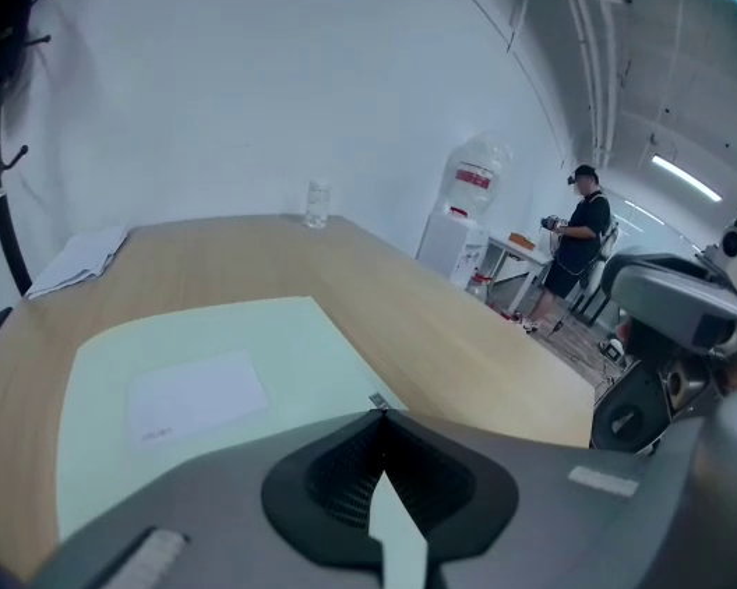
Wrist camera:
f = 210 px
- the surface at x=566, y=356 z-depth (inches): 68
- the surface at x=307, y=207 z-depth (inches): 25
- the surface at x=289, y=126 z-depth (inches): 23
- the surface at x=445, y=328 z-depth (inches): 13
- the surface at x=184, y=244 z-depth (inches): 16
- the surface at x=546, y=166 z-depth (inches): 71
